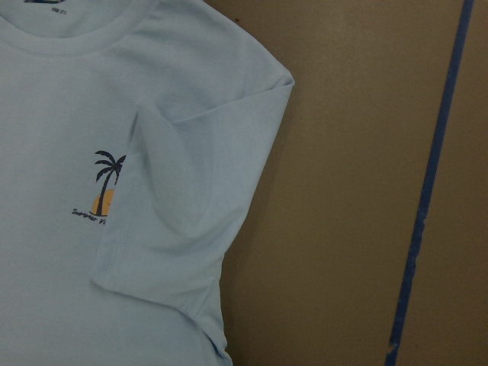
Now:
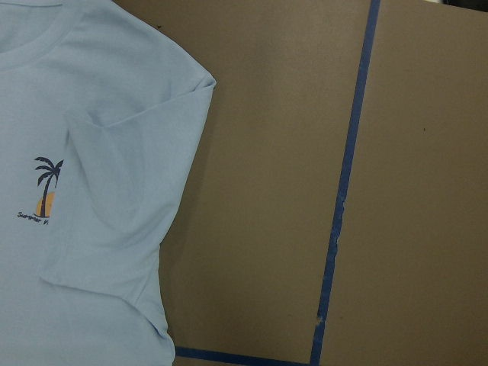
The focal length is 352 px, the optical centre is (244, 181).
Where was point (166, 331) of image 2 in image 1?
[224, 349]
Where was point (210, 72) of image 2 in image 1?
[290, 71]
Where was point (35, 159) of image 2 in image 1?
[95, 153]
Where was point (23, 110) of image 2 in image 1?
[87, 99]
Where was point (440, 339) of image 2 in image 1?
out of view
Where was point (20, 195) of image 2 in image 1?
[77, 190]
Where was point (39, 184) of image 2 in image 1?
[97, 179]
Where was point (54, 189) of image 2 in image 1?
[114, 186]
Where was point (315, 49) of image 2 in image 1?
[400, 54]
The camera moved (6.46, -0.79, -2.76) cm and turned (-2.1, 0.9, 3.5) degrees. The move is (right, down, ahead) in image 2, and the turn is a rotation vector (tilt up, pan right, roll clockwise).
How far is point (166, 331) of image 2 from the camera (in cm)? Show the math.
In image 1: (224, 349)
Lens distortion: small
Corrected for the turn = (224, 349) rotated by (2.1, -0.9, -3.5) degrees = (229, 335)
Parallax in x = 229 - 166 = 63 px
Pixels from centre = 229 - 244 = -15 px
Depth = (focal length * move right - pixels from centre * move ahead) / parallax = (352 * 6.46 - (-15) * (-2.76)) / 63 = (2273.92 - 41.4) / 63 = 2232.52 / 63 = 35.4 cm
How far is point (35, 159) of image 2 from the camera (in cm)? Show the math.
In image 1: (95, 153)
Lens distortion: small
Corrected for the turn = (95, 153) rotated by (2.1, -0.9, -3.5) degrees = (86, 149)
Parallax in x = 86 - 35 = 51 px
Pixels from centre = 86 - 244 = -158 px
Depth = (focal length * move right - pixels from centre * move ahead) / parallax = (352 * 6.46 - (-158) * (-2.76)) / 51 = (2273.92 - 436.08) / 51 = 1837.84 / 51 = 36.0 cm
